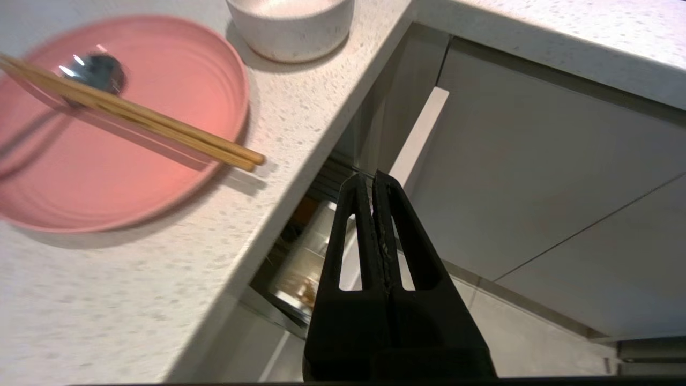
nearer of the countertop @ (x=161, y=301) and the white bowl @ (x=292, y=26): countertop
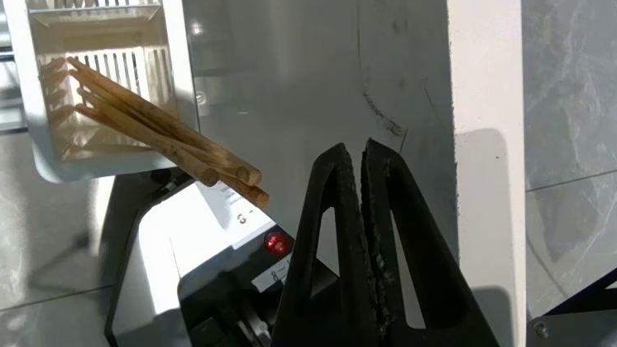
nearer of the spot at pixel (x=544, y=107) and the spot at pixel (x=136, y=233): spot at pixel (x=136, y=233)
